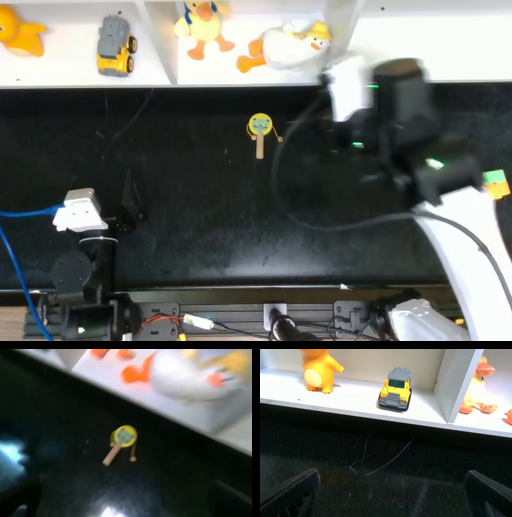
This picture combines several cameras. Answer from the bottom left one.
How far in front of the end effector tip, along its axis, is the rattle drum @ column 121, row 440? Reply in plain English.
The approach-axis offset between the TCP and the rattle drum @ column 121, row 440 is 22.8 cm.
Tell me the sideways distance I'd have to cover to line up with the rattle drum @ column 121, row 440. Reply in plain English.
Compared with the fingertips, the rattle drum @ column 121, row 440 sits off to the side by 0.2 cm right.
